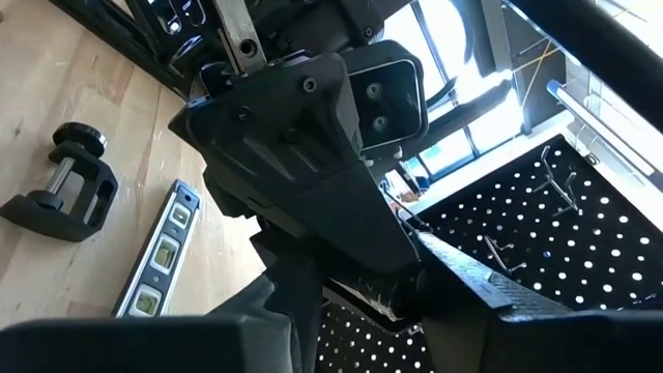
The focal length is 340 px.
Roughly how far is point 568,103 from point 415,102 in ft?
13.977

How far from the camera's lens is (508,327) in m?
0.054

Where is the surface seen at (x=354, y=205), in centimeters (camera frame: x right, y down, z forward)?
(0.4, 0.5, 8.9)

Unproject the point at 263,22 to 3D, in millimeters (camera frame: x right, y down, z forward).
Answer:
(-28, -63, 127)

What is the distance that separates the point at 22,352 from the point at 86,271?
12.26 inches

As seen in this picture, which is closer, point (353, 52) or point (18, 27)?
point (353, 52)

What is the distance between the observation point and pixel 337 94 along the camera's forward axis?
0.112 m

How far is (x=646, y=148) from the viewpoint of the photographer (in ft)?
9.540

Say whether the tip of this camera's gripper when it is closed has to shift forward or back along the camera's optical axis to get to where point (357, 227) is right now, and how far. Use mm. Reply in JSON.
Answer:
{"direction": "back", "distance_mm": 22}

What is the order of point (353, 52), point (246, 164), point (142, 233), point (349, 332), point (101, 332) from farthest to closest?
point (349, 332) → point (142, 233) → point (353, 52) → point (246, 164) → point (101, 332)

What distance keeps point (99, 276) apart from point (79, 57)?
0.909ft

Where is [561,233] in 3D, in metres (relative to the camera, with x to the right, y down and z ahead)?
(0.231, 0.048, 0.343)

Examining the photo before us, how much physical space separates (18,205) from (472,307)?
32.2 centimetres

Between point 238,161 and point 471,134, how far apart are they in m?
4.499

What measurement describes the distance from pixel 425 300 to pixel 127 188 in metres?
0.374

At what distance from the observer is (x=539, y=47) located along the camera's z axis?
354.7 cm

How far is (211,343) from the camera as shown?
0.114 feet

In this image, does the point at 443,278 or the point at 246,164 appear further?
the point at 246,164

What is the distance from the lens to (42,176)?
0.958ft

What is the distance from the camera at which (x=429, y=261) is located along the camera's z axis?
8.6 cm

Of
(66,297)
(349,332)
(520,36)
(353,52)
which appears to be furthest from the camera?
(520,36)

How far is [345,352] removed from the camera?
1.407 ft

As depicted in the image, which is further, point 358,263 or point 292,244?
point 292,244

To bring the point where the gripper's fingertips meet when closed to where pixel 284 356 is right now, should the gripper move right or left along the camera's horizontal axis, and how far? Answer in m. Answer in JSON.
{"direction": "left", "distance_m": 0.020}

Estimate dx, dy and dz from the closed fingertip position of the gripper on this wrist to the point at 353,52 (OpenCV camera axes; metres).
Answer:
(-0.004, -0.077, 0.037)

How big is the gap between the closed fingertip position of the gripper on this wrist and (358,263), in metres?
0.026

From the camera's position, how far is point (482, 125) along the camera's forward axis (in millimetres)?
4144
